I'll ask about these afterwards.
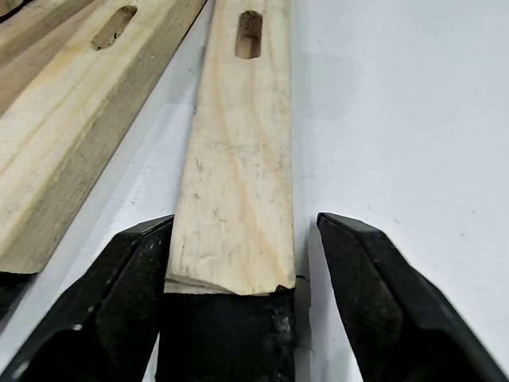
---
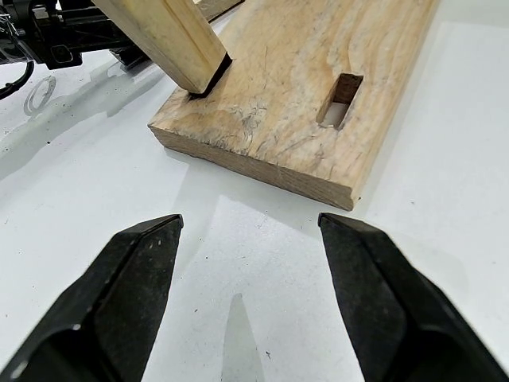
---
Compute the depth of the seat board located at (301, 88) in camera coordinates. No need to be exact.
14 centimeters

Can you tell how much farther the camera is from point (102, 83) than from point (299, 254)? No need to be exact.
13 centimeters

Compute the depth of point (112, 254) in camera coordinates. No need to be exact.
6 centimeters

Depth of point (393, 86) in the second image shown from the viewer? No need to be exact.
13 centimeters

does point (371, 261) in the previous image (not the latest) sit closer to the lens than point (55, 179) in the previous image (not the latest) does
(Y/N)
Y

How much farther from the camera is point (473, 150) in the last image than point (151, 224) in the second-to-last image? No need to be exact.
4 centimeters

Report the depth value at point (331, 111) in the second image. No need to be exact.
14 centimeters

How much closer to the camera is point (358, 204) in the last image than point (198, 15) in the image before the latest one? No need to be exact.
2 centimeters

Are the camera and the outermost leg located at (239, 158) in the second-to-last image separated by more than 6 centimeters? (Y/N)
Y

